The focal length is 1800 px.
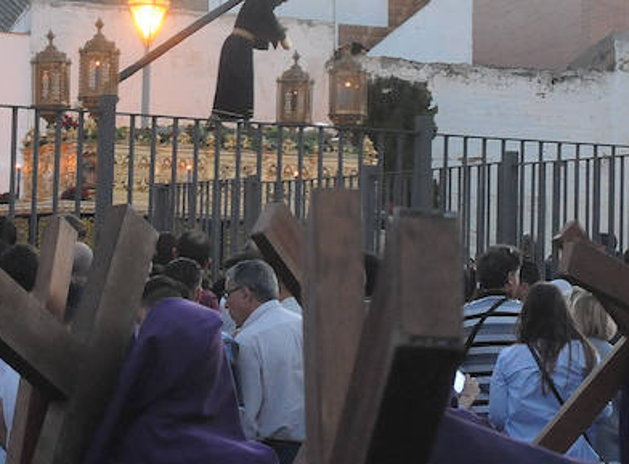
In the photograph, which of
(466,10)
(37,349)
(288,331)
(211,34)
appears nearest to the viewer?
(37,349)

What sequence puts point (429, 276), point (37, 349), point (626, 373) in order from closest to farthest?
point (429, 276) < point (37, 349) < point (626, 373)

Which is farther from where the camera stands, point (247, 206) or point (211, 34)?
point (211, 34)

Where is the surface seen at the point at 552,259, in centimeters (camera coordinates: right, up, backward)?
(168, -19, -1261)

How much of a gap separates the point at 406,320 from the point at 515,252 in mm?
6808

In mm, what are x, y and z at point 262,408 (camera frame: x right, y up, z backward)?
(-221, -750, -7656)

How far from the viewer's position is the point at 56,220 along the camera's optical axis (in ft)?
14.9

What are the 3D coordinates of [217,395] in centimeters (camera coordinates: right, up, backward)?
(-23, -39, -429)

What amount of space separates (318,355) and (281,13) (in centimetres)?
3156

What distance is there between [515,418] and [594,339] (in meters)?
0.72

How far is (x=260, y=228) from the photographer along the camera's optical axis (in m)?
4.74

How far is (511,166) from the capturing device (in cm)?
1211

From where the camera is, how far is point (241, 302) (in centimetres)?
791

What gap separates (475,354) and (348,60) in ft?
24.5

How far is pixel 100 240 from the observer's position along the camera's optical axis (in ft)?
14.0

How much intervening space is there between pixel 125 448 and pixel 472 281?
659cm

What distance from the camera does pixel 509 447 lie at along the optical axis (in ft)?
9.32

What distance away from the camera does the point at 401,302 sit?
226 cm

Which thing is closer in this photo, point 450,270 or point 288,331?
point 450,270

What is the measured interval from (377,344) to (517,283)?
678cm

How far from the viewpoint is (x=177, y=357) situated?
4132 millimetres

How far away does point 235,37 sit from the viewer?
21.5 m

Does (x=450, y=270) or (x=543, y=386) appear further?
(x=543, y=386)
